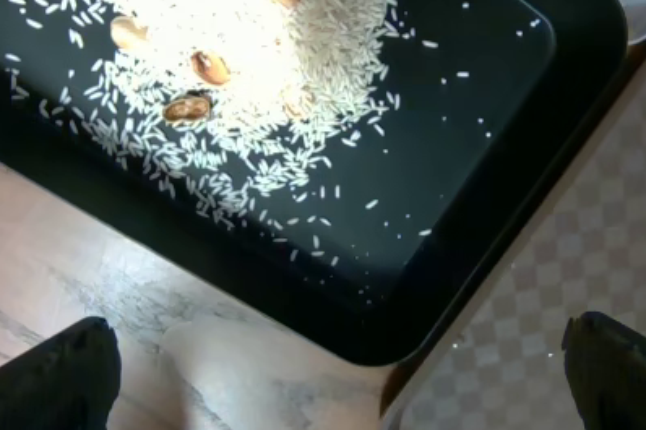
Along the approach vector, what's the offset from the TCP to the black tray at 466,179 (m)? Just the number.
0.154
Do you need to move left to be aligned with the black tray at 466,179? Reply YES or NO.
NO.
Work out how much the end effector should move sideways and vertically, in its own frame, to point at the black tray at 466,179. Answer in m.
right: 0.063, down: 0.050
